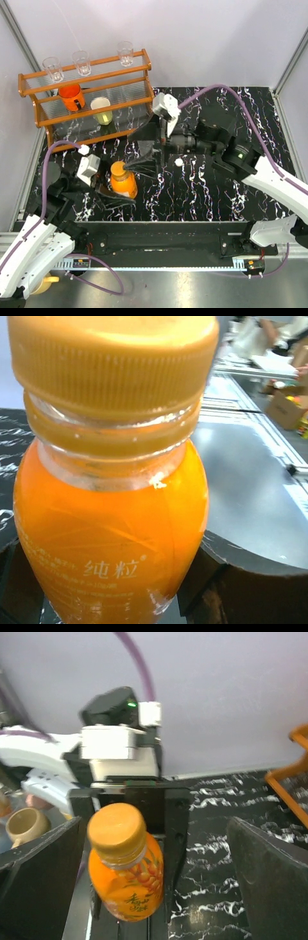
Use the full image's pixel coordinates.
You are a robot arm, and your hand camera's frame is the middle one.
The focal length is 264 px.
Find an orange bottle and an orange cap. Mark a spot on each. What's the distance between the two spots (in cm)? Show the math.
Orange bottle: pixel (108, 538), depth ≈ 6.5 cm
Orange cap: pixel (112, 363), depth ≈ 4.2 cm
Offset in the image plane ≈ 3.3 cm
Depth offset = 6.5 − 4.2 = 2.3 cm
Total distance = √(offset in the image plane² + depth offset²) = √(3.3² + 2.3²) = 4.0 cm
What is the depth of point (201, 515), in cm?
7.9
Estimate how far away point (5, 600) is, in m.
0.078
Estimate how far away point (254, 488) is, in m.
0.649
